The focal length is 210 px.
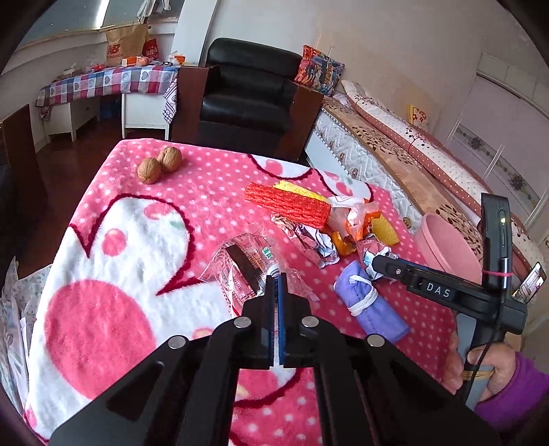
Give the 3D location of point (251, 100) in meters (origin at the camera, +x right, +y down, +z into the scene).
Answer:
(-0.157, -0.816, 1.188)

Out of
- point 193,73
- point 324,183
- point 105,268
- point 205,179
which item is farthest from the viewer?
point 193,73

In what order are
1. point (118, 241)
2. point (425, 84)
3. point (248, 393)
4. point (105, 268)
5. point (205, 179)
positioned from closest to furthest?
point (248, 393), point (105, 268), point (118, 241), point (205, 179), point (425, 84)

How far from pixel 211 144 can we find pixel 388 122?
1.105 metres

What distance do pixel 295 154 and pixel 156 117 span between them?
1003 mm

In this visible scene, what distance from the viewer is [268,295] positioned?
3.99 inches

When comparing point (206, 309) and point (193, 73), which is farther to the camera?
point (193, 73)

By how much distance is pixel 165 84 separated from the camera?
36.78 inches

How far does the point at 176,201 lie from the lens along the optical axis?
0.230 metres

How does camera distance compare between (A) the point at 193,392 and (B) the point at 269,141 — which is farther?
(B) the point at 269,141

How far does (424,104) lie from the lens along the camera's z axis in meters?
1.694

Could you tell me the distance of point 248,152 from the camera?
53.26 inches

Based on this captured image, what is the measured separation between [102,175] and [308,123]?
1.301 meters

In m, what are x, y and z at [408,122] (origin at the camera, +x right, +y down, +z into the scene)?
(1.349, -1.046, 1.642)

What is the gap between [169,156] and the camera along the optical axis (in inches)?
9.71

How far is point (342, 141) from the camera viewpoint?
39.25 inches

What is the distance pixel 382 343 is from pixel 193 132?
1422 mm

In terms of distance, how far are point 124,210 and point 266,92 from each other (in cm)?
157.5

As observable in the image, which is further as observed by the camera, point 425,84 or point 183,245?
point 425,84

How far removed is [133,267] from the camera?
0.158m

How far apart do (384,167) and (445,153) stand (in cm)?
39.0

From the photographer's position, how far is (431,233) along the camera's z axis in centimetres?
40.6

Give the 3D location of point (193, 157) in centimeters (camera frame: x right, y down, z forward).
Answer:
(-12.4, -10.3, 29.0)
